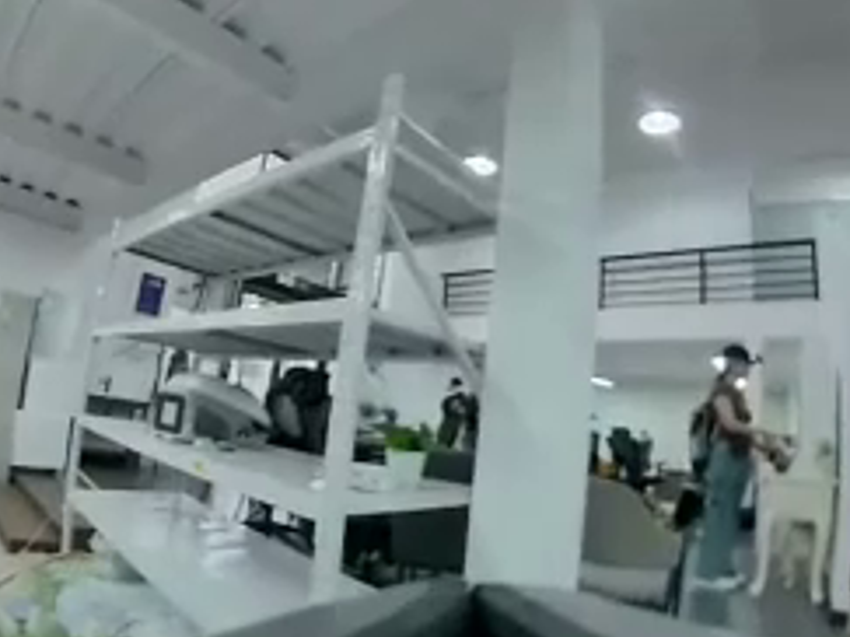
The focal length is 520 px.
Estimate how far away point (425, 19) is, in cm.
203.0
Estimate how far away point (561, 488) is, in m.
1.332
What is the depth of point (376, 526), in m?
2.231
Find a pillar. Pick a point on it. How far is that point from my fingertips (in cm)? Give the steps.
Where the fingertips would meet: pixel (502, 566), depth ≈ 11.0 cm
Pillar: pixel (547, 306), depth ≈ 138.8 cm
Ahead = object depth - fingertip depth = 138.8 - 11.0 = 127.8 cm
Right of the fingertips ≈ 20.6 cm
Down from the fingertips ≈ -10.2 cm
Distance = √(ahead² + right² + down²) = √(127.8² + 20.6² + (-10.2)²) = 129.9 cm
